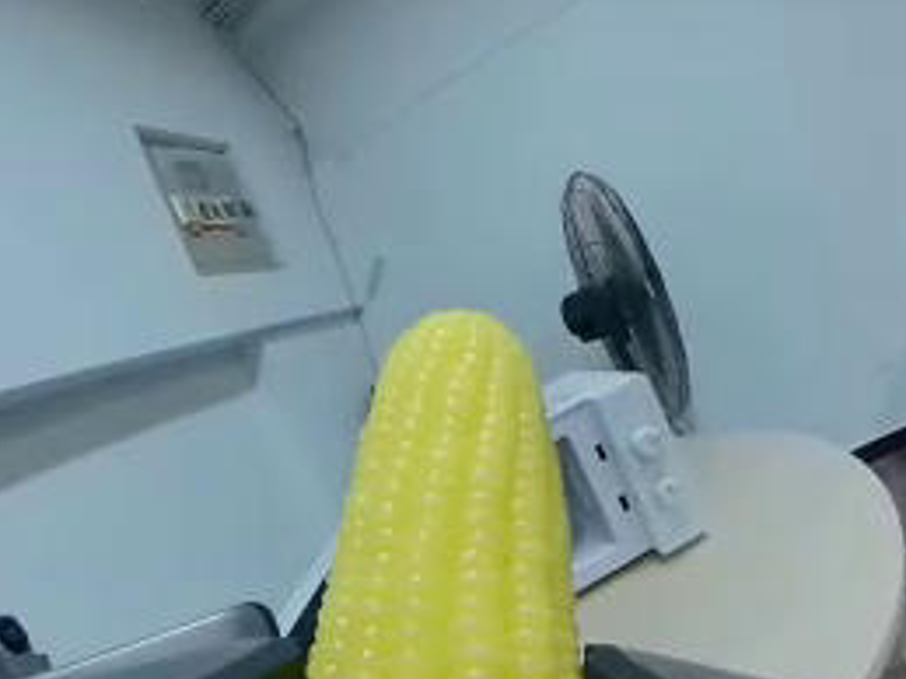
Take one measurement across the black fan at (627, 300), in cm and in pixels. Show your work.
Physical span ≈ 30.1 cm
Endpoints: (568, 324), (663, 287)
Apparent span = √((663 − 568)² + (324 − 287)²) = 102 px
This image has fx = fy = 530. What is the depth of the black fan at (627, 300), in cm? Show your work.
Depth = focal length × physical span / apparent span = 530 × 30.1 / 102 = 156.4 cm
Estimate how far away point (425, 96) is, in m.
2.018
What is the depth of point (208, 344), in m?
1.449
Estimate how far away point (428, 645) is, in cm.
8.5
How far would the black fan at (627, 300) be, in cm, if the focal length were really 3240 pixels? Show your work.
Depth = focal length × physical span / apparent span = 3240 × 30.1 / 102 = 956.1 cm
